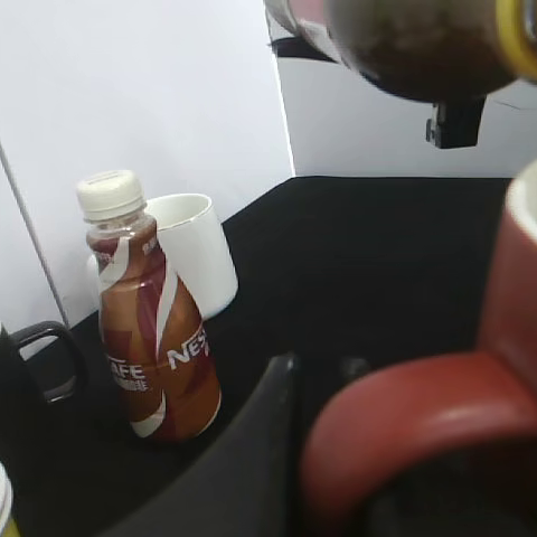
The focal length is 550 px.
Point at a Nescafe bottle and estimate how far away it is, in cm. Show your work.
Pixel: (154, 340)
Edge pixels: (109, 172), (181, 440)
Apparent span = sqrt((181 - 109)**2 + (440 - 172)**2) = 278 px
Physical span ~ 16.1 cm
Distance = focal length * physical span / apparent span = 550 * 16.1 / 278 = 31.9 cm
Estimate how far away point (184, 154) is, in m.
0.603
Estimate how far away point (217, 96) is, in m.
0.653
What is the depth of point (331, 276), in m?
0.495
